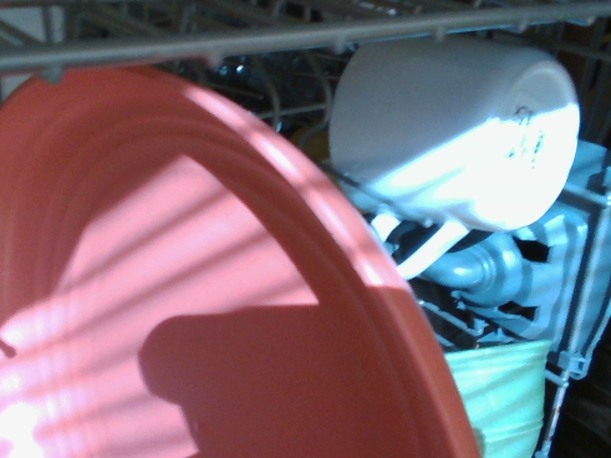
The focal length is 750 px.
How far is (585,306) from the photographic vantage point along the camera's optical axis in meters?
0.393

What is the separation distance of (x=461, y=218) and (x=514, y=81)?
6.4cm

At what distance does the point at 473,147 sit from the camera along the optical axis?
309mm

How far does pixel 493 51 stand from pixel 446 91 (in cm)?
2.5

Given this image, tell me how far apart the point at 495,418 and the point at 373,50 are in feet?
0.558

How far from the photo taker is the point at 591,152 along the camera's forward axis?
37.3 centimetres

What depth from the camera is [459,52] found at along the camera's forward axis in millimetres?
319

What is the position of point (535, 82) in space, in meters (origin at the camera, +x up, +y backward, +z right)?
(0.059, -0.313, 0.093)

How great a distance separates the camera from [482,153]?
31.1 cm

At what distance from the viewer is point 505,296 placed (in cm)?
40.1

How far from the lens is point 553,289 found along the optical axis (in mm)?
396

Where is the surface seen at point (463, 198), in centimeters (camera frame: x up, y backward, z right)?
(1.3, -32.3, 6.7)

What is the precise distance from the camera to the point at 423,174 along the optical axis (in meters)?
0.324

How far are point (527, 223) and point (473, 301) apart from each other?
77 mm

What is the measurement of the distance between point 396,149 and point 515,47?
6.3 centimetres

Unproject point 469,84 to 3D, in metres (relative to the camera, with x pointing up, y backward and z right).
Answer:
(0.059, -0.309, 0.066)

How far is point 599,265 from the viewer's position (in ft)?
1.268

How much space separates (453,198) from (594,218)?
3.64 inches
